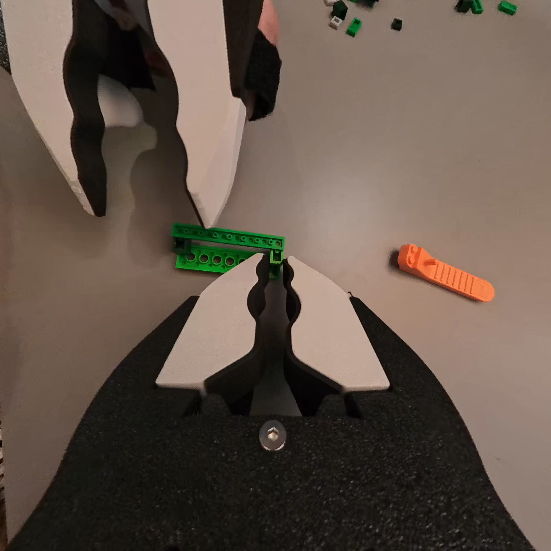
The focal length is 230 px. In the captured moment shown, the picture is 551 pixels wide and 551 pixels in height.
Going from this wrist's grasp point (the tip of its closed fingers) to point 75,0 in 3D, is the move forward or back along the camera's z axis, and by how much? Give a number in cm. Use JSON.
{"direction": "back", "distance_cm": 6.2}

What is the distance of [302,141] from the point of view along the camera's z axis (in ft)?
0.573

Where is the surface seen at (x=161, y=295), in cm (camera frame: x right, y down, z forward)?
(-7.0, 1.2, 14.3)

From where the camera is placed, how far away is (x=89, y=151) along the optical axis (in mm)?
106

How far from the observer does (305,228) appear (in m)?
0.162

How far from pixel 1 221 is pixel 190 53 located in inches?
6.08

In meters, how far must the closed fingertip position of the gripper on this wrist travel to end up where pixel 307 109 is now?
0.128

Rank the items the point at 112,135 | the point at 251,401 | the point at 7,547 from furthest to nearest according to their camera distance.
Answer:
the point at 112,135, the point at 251,401, the point at 7,547

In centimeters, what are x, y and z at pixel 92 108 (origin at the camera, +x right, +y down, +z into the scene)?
(-8.0, -7.3, 10.1)

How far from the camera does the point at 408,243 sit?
168 mm

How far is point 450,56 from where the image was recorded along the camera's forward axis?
0.683 ft

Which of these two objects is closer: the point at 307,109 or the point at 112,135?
the point at 112,135

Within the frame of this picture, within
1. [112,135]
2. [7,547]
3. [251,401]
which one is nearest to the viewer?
[7,547]

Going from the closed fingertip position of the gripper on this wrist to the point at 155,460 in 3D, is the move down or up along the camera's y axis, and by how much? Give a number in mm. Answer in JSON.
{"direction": "down", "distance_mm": 46}

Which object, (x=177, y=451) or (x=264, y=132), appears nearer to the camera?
(x=177, y=451)

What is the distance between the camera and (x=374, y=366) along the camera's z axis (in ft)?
0.223

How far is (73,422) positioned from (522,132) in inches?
15.31

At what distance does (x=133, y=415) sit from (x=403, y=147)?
23.1 centimetres

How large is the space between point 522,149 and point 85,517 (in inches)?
12.76

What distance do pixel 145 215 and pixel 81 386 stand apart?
106mm

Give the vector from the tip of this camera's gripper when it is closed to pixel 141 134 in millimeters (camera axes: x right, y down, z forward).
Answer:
(-93, -88, 18)

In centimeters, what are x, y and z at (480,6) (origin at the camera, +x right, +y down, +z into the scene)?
(19.5, -25.6, 22.0)

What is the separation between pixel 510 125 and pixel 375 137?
0.128m

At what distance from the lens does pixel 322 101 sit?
184 millimetres

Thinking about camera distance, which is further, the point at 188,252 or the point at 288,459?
the point at 188,252

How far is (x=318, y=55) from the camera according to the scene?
19.2cm

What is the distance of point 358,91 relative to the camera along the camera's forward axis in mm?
190
